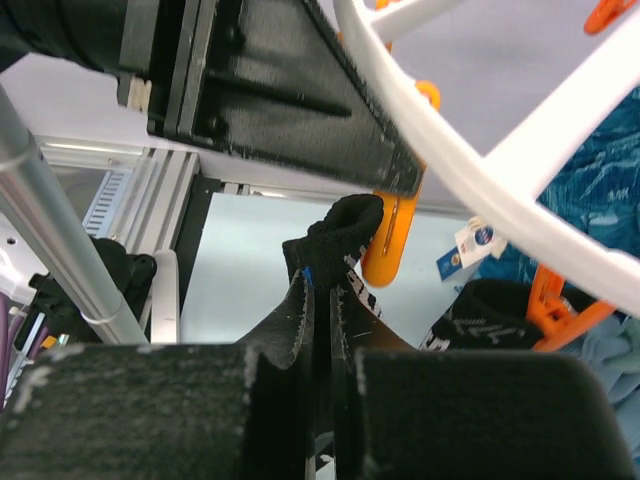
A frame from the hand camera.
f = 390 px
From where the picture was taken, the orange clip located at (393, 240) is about 0.150 metres away.
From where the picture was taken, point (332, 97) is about 0.137 metres away.
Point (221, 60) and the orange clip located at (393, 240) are 0.091 metres apart.
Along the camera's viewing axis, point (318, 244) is 0.132 metres out.
